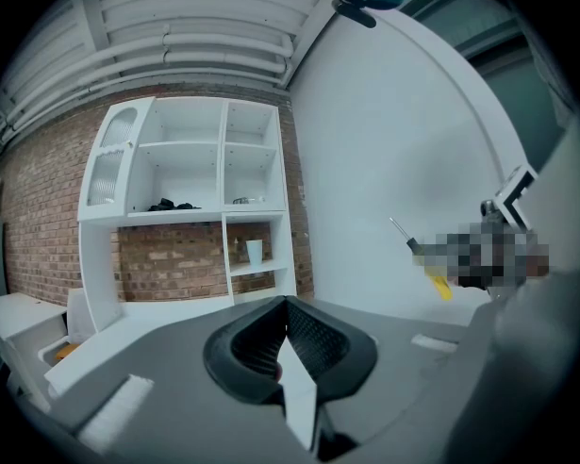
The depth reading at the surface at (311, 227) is 106 cm.
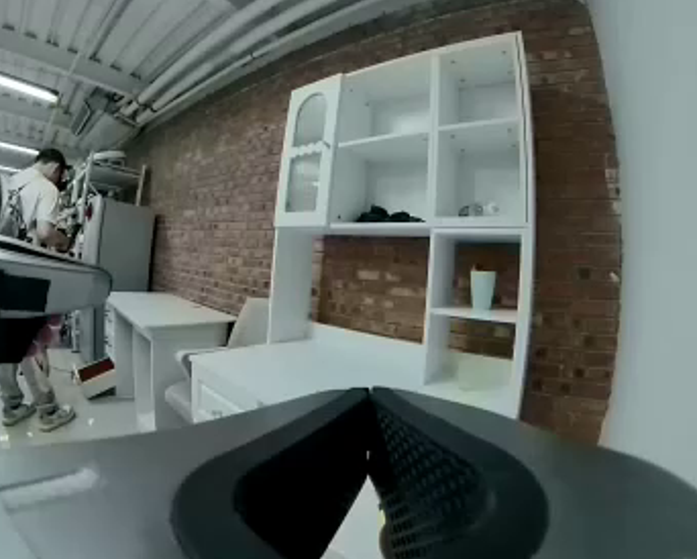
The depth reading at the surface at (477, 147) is 98 cm.
